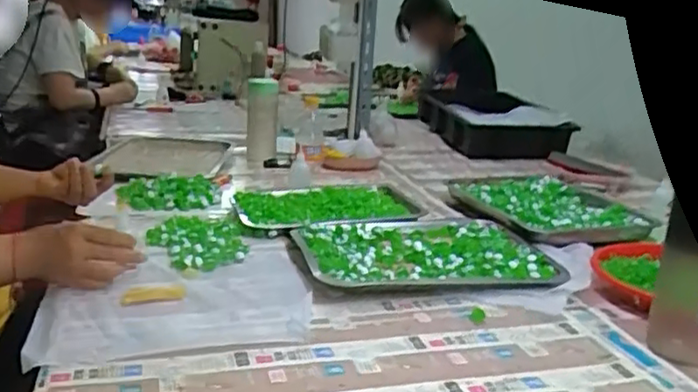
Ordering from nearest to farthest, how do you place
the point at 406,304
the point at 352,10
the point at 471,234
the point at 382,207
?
the point at 406,304, the point at 471,234, the point at 382,207, the point at 352,10

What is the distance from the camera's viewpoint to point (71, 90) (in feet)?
8.910

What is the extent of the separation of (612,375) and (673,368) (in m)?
0.074

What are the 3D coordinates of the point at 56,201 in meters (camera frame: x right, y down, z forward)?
(-0.497, 0.010, 1.136)

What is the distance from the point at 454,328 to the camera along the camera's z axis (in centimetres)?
77.5

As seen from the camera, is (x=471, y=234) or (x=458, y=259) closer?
(x=458, y=259)

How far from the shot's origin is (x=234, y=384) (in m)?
0.645

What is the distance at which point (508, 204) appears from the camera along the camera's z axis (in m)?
1.112

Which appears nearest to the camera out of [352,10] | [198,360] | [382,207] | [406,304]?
[198,360]

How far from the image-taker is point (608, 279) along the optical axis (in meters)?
0.871

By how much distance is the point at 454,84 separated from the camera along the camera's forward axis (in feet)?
8.338

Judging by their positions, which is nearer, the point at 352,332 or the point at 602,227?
the point at 352,332

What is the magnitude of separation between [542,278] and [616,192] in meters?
0.574

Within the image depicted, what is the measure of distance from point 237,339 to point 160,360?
3.49 inches

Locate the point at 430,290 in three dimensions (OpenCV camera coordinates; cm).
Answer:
(10.5, 12.2, 86.1)

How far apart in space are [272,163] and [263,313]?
863 mm

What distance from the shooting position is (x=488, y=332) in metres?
0.766

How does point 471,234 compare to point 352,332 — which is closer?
point 352,332

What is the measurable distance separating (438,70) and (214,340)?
209.7 centimetres

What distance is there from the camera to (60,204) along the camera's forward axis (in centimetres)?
113.2

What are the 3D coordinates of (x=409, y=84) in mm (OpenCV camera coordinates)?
(245, -450, 2699)

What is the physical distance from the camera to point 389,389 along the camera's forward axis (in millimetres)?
639

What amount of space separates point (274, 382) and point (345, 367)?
0.257ft
